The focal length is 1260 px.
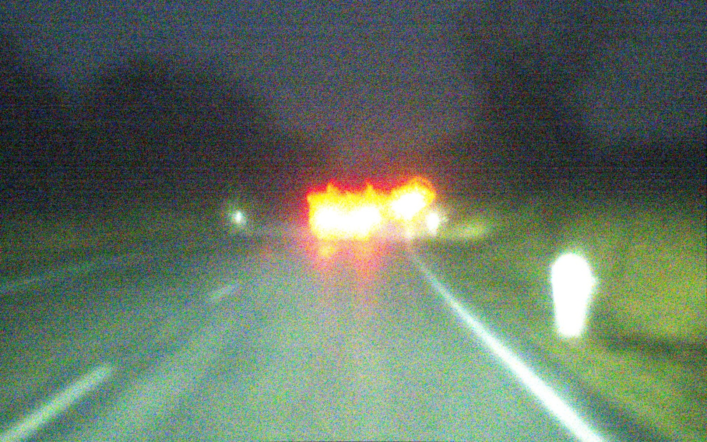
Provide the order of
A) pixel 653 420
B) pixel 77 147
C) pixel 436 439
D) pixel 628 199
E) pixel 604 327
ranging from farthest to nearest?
pixel 77 147
pixel 628 199
pixel 604 327
pixel 653 420
pixel 436 439

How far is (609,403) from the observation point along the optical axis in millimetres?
9902

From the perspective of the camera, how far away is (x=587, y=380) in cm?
1108

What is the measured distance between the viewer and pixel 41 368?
1115cm

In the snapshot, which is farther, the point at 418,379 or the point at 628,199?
the point at 628,199

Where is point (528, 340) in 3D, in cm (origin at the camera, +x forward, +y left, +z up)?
(1427, -201, -140)

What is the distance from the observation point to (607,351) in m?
12.5

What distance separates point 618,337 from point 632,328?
238 centimetres

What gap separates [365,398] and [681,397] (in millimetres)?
2427

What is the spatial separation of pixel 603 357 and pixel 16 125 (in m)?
36.6

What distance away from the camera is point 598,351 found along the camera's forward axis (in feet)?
40.4

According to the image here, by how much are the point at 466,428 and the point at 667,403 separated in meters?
1.79

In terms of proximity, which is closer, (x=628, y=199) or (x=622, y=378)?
(x=622, y=378)

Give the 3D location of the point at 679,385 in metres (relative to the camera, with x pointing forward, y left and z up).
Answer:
(10.49, -2.73, -1.39)

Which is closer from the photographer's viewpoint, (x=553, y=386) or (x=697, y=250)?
(x=553, y=386)

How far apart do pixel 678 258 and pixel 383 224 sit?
2093cm

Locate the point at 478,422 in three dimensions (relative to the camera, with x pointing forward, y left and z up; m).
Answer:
(8.81, -0.89, -1.43)

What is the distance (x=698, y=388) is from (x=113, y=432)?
495 cm

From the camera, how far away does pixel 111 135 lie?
5328 centimetres

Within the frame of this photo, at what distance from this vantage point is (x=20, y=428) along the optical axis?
822 cm

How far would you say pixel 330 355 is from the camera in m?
12.3

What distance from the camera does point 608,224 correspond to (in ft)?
108

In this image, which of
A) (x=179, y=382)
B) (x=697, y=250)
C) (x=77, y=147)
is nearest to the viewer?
(x=179, y=382)
